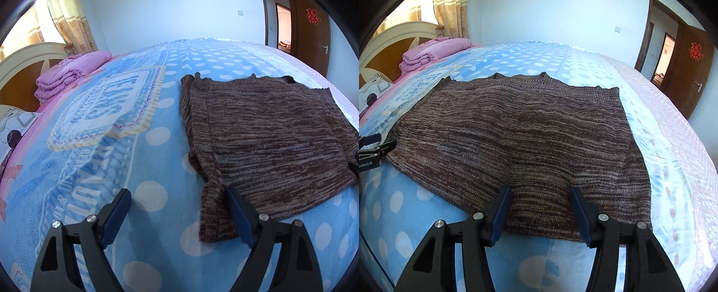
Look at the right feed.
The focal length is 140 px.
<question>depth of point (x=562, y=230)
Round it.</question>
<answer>It's roughly 9 cm from the lens.</answer>
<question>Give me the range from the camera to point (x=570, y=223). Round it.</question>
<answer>10 cm from the camera.</answer>
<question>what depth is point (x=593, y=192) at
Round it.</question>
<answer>Its depth is about 11 cm.</answer>
